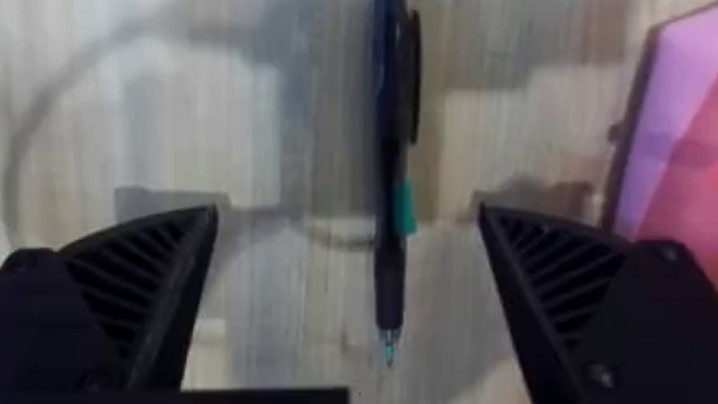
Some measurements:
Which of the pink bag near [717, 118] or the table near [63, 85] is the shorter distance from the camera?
Should be the pink bag.
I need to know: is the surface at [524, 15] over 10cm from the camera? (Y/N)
Y.
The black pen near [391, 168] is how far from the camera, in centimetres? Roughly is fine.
It's roughly 21cm from the lens.
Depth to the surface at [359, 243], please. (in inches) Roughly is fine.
I'd say 9in.
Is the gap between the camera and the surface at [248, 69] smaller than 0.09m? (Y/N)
N.
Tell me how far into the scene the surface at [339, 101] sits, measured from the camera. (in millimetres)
It's 210mm away.
